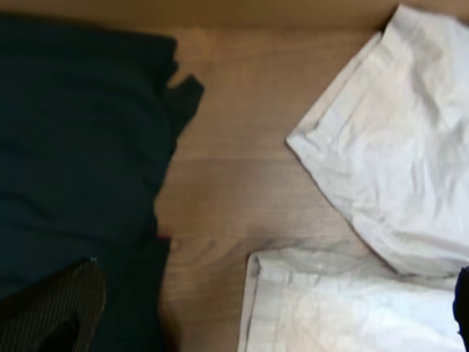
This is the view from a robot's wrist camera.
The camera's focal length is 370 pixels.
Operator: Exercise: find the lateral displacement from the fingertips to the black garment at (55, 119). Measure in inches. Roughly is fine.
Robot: It's 9 in to the left.
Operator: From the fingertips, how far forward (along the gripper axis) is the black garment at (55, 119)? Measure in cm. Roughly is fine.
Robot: About 29 cm, forward only.
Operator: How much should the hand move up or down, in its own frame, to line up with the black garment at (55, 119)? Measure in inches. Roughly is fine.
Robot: It's 3 in down in the gripper's frame.
